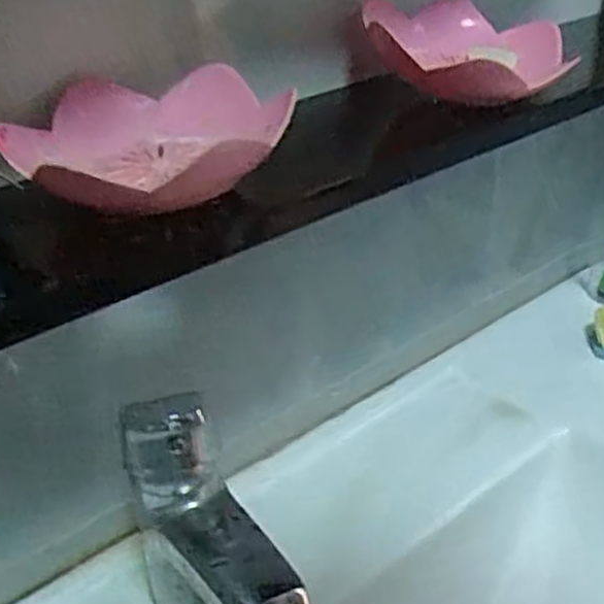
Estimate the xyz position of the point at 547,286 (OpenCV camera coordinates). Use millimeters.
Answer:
(220, -14, 709)

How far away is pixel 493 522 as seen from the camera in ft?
1.66

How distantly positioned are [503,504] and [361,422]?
0.374 ft

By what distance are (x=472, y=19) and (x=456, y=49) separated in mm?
19

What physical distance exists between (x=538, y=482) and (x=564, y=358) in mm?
142

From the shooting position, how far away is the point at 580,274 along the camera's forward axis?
0.72 meters

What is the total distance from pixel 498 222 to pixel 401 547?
0.32 meters

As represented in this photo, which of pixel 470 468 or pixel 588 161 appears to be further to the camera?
pixel 588 161

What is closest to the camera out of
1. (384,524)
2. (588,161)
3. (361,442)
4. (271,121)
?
(271,121)

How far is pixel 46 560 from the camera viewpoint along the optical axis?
454 millimetres

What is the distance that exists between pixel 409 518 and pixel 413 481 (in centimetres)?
3.1

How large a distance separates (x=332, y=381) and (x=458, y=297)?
15.4 centimetres

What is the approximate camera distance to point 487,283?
2.221ft

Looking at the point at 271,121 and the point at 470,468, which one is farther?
the point at 470,468

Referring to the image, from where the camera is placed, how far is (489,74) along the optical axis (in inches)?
14.76

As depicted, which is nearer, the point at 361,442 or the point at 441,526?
the point at 441,526

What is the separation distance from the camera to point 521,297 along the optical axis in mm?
688

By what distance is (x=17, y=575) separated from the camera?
0.45m

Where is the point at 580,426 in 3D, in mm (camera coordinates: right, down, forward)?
(199, 89, 561)

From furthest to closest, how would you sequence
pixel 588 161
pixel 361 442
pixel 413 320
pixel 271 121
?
pixel 588 161 > pixel 413 320 > pixel 361 442 > pixel 271 121

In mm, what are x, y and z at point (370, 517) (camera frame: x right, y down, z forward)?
(43, 137, 497)

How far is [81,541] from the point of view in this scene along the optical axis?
46.3cm

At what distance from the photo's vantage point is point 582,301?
2.255ft
